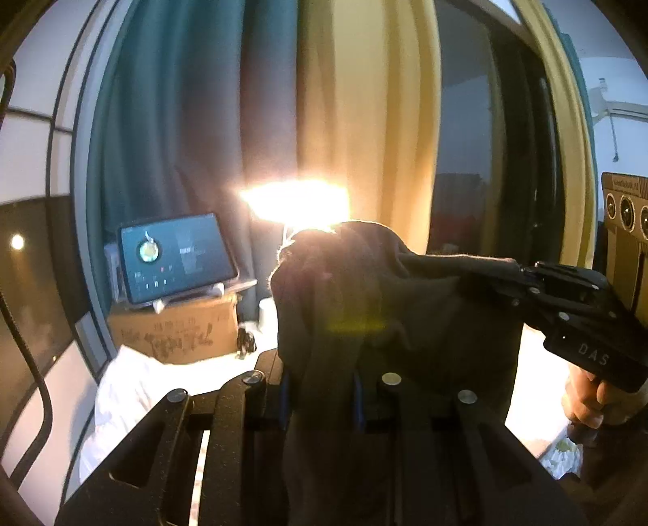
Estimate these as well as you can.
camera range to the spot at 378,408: 67 millimetres
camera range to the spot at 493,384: 104 millimetres
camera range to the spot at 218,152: 440 millimetres
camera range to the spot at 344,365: 84 millimetres
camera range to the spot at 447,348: 109 millimetres
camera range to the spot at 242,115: 421 millimetres
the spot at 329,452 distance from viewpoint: 72 millimetres
